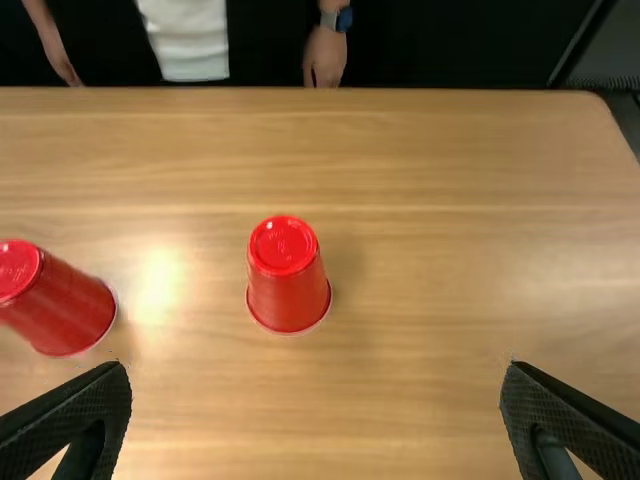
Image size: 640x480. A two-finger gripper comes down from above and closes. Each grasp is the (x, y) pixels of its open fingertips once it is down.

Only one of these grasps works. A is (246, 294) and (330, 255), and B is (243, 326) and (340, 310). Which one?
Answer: A

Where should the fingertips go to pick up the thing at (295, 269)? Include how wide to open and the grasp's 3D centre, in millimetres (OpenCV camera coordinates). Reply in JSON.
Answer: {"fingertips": [[238, 278], [330, 264]], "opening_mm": 87, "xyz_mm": [-27, 28, 365]}

